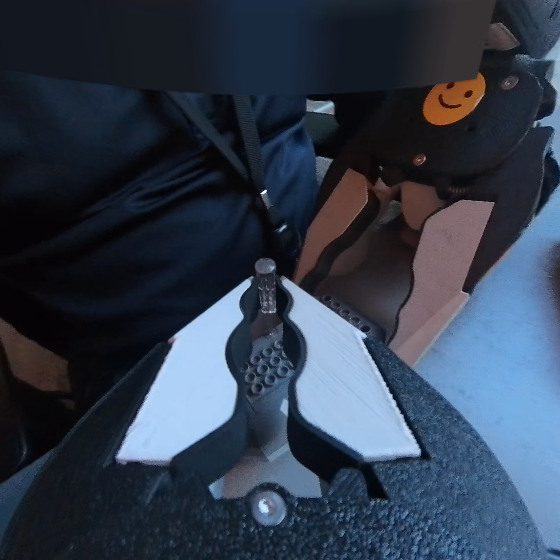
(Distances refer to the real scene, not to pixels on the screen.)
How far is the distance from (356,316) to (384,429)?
0.11 m

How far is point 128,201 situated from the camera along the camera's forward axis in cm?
24.7

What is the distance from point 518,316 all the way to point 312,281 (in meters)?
0.13

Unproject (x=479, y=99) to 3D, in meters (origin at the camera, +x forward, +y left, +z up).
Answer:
(0.151, -0.089, 0.080)

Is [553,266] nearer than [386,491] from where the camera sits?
No

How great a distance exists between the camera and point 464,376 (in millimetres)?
178

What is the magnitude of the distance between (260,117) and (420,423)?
0.29 m

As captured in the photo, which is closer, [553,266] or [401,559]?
[401,559]

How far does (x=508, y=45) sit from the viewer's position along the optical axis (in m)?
0.14

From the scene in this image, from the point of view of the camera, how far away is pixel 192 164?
0.26 m

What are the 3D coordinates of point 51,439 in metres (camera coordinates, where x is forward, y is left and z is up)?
(0.360, 0.291, -0.203)

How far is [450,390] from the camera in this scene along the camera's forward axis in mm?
174

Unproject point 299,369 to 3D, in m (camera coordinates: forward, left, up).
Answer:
(0.092, -0.006, -0.028)

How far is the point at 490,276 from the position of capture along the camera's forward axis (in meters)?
0.23

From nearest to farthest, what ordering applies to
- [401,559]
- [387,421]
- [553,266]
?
[401,559] → [387,421] → [553,266]

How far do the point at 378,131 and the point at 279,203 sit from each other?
0.439ft

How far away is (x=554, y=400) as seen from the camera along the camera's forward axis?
16.2 centimetres

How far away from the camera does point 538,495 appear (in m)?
0.13

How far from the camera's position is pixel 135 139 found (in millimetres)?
231

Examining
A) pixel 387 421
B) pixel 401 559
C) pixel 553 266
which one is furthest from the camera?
pixel 553 266

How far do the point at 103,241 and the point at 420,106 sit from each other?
0.791 ft

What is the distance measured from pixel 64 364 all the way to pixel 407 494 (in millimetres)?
1304

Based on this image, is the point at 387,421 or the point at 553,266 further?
the point at 553,266
